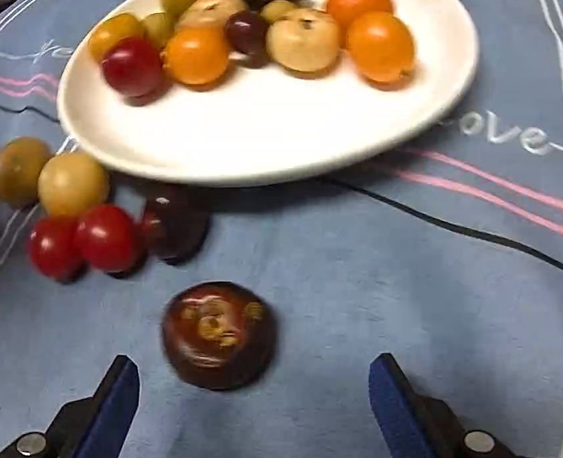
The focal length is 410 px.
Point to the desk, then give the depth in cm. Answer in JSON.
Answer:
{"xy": [396, 329], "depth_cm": 14.6}

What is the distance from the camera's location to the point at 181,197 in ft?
0.58

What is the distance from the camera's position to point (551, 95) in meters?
0.19

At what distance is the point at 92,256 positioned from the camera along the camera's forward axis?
16.5 centimetres

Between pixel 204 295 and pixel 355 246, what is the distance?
2.53 inches

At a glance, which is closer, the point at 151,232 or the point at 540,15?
the point at 151,232

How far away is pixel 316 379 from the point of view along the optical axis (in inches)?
5.56

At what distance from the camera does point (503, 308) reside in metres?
0.14

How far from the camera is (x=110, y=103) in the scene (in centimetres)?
23.5

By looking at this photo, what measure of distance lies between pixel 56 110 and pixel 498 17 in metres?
0.33

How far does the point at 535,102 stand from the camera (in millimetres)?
193

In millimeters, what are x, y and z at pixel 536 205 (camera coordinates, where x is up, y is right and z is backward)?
(13, 118, -162)

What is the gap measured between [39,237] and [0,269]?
0.180ft

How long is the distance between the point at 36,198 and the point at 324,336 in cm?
18.6

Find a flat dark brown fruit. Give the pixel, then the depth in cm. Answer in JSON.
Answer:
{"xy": [219, 334], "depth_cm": 13.8}

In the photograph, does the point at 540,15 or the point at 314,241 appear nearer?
the point at 314,241

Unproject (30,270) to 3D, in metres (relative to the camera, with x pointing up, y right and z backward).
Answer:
(-0.021, -0.135, -0.189)

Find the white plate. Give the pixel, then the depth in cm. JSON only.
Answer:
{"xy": [262, 135], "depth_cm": 20.5}

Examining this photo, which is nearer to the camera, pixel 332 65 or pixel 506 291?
pixel 506 291

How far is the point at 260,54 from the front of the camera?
233 millimetres
